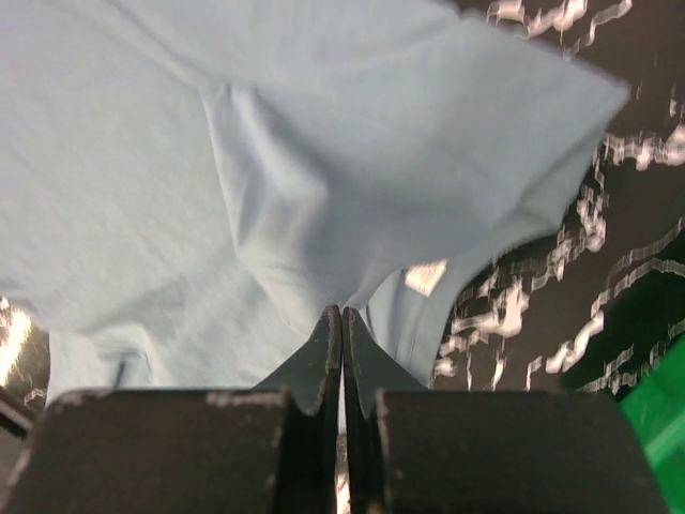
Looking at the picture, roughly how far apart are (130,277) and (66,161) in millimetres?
103

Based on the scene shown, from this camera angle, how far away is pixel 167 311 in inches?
13.60

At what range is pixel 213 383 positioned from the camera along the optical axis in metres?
0.35

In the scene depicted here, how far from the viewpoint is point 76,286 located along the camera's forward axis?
35.3 cm

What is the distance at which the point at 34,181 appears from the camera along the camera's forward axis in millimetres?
336

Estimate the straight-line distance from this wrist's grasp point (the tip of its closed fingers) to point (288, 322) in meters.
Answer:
0.18

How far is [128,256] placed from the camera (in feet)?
1.11

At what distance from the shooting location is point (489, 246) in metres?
0.29

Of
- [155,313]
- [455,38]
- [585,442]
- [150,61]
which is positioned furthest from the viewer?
[155,313]

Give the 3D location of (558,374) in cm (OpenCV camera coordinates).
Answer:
(15.5, 8.2, 30.4)

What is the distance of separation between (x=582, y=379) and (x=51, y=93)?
1.474 ft

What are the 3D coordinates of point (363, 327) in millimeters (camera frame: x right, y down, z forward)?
(5, 19, 123)

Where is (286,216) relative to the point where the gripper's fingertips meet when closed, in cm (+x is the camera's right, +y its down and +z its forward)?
(-4.2, -5.2, 15.7)

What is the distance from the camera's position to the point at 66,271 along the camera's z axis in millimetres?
351

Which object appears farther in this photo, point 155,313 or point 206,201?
point 155,313

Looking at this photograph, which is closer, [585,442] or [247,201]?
[585,442]

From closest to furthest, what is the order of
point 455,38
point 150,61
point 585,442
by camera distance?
point 585,442
point 455,38
point 150,61

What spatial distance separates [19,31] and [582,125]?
1.313 feet

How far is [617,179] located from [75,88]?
38.6 cm

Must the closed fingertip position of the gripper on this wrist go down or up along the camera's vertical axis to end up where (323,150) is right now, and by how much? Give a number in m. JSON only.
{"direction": "up", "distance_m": 0.096}

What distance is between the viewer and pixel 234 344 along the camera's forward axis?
1.121ft

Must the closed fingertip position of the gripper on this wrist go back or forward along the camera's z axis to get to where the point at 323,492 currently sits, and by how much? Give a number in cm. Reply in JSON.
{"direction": "back", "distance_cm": 8.2}

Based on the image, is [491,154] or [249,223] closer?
[491,154]

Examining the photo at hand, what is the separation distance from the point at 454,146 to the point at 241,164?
0.491 feet

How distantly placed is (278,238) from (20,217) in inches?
8.89

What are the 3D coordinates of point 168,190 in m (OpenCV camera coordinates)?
(-0.136, -0.054, 0.318)

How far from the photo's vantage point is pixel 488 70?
260 millimetres
